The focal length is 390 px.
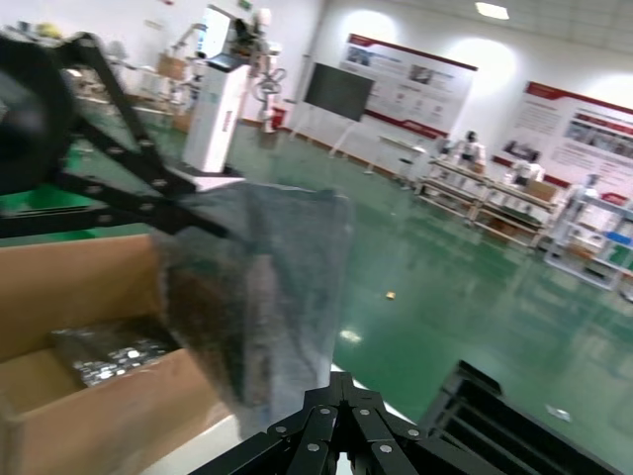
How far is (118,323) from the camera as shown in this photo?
1.915 ft

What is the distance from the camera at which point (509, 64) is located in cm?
609.4

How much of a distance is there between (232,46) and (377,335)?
255.8 centimetres

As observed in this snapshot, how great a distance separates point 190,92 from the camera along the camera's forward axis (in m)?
5.55

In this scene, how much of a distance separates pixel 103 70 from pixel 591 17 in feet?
22.40

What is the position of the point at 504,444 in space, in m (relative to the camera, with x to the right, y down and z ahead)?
(0.232, 0.255, 0.478)

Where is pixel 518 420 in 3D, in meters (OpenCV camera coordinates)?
(0.256, 0.231, 0.491)

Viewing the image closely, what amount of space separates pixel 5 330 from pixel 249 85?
3138 millimetres

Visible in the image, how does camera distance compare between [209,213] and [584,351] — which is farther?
[584,351]

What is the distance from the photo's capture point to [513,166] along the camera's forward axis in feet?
19.80

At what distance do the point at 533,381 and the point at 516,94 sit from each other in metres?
5.15

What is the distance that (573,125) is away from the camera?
5.75m

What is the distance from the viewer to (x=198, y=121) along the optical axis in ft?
10.04

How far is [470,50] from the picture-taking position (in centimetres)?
631.5

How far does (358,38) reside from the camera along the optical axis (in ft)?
22.99

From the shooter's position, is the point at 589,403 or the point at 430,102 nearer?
the point at 589,403

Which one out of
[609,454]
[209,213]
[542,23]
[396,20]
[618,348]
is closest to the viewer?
[209,213]

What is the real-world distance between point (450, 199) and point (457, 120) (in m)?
1.37

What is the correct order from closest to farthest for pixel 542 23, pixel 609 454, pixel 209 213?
1. pixel 209 213
2. pixel 609 454
3. pixel 542 23

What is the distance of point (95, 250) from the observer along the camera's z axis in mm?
516

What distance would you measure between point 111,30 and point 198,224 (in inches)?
254.71

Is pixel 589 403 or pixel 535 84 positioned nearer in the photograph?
pixel 589 403

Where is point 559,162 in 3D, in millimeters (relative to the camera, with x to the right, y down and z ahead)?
(3682, -1182, 5875)
